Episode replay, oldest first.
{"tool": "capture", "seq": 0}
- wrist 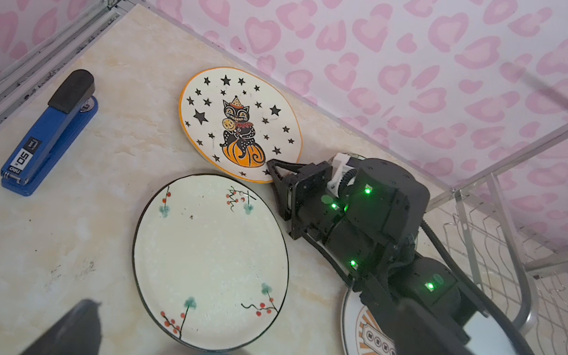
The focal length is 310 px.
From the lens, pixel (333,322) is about 45.1 cm away.
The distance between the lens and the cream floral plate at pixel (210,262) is 39.3 cm.
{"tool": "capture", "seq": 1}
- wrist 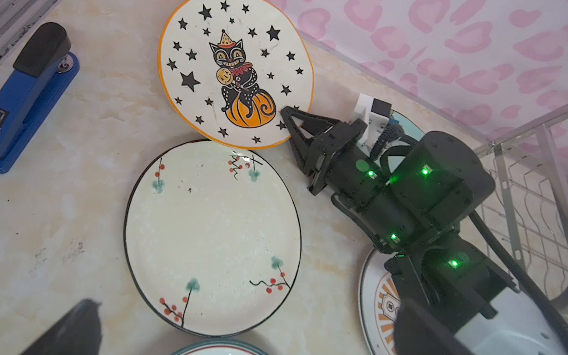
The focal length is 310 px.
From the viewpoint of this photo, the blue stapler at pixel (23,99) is 26.4 cm away.
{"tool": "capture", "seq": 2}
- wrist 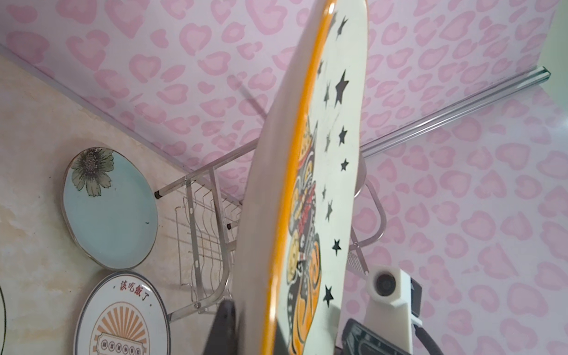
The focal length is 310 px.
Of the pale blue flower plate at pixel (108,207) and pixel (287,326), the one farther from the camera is the pale blue flower plate at pixel (108,207).
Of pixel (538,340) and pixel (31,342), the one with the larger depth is pixel (538,340).
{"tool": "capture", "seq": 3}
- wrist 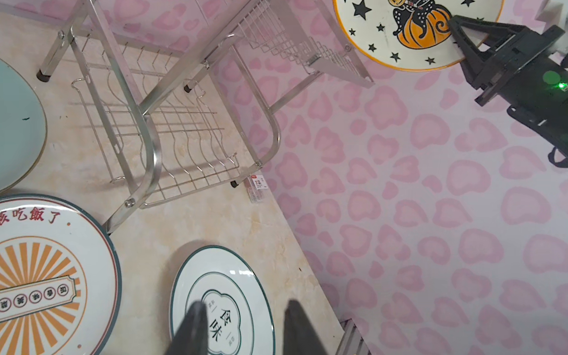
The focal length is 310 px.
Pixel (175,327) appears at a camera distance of 38.8 cm.
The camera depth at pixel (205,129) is 66.2 cm.
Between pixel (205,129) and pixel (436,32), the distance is 45.2 cm.
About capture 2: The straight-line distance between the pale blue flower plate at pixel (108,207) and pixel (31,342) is 20.6 cm.
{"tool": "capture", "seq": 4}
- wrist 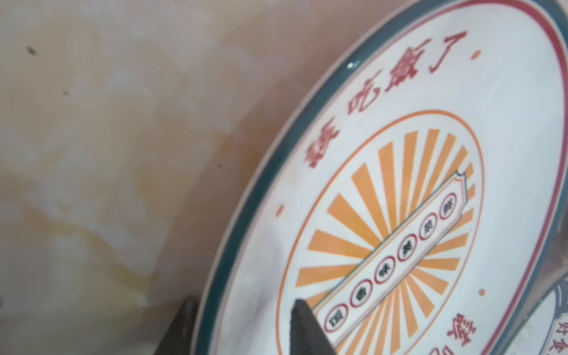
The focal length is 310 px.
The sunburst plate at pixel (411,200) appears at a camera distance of 13.6 cm.
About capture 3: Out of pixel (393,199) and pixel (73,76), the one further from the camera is pixel (393,199).
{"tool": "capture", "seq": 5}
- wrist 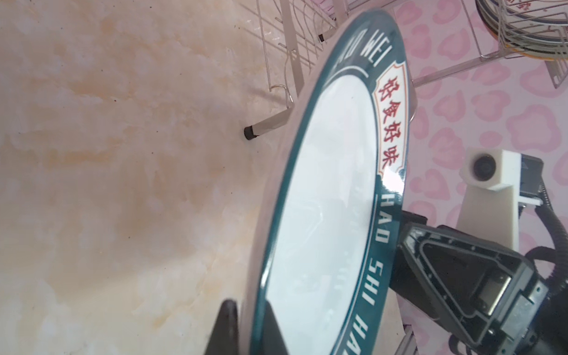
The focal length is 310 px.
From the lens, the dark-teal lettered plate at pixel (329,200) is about 16.5 cm away.
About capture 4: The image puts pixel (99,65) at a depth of 5.9 cm.
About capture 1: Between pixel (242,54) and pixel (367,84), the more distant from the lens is pixel (367,84).
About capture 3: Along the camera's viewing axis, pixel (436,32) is 42.6 cm out.
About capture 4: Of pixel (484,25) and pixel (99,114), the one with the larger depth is pixel (484,25).
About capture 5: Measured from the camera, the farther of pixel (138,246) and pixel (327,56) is pixel (138,246).
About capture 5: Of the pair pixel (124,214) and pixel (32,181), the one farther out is pixel (124,214).
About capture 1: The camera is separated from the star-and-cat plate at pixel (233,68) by 41.3 cm.
